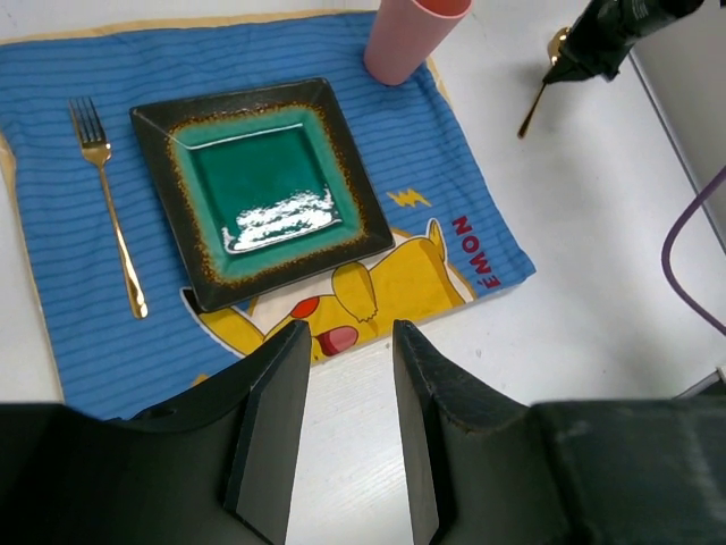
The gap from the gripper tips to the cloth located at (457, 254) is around 379 millimeters.
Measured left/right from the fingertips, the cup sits 51 millimeters right.
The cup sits 442 millimeters from the camera.
